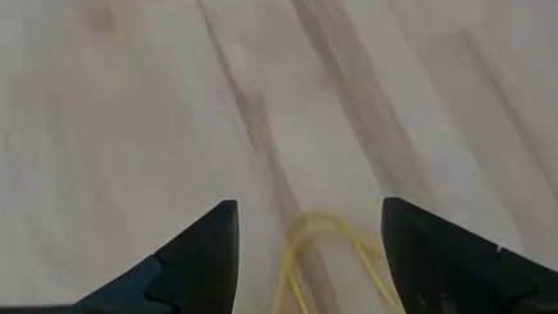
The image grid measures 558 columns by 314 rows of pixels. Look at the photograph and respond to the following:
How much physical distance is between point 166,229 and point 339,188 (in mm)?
82

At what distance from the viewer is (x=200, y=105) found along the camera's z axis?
8.14 inches

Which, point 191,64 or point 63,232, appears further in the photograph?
point 191,64

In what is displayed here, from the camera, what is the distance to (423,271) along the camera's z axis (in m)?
0.08

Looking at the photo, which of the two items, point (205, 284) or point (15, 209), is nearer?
point (205, 284)

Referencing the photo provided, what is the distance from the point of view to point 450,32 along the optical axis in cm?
21.2

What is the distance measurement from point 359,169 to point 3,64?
0.20 meters

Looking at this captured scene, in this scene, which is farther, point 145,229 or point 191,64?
point 191,64

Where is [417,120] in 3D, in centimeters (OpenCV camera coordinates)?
(6.6, -1.8, 19.9)

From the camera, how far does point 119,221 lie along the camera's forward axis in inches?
7.57

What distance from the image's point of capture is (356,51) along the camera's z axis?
21.1 centimetres

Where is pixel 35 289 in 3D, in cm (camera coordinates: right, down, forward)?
(-11.0, 6.0, 18.6)

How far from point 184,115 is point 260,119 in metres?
0.04

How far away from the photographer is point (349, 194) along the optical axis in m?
0.19

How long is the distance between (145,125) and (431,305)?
0.16m

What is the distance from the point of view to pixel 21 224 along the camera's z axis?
19.4 cm

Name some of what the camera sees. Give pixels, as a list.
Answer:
- thin yellow rubber band [314,269]

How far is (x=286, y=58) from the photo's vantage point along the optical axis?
0.695 feet
